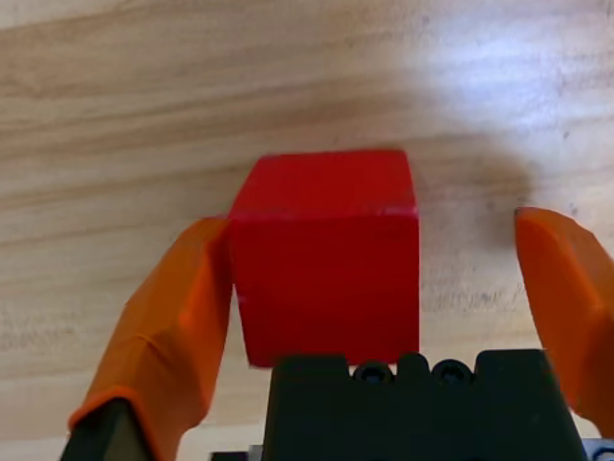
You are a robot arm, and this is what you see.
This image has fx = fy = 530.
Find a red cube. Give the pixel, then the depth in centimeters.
[325, 258], 10.9 centimetres
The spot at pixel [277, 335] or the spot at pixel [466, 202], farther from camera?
spot at pixel [466, 202]
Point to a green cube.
can't see any green cube
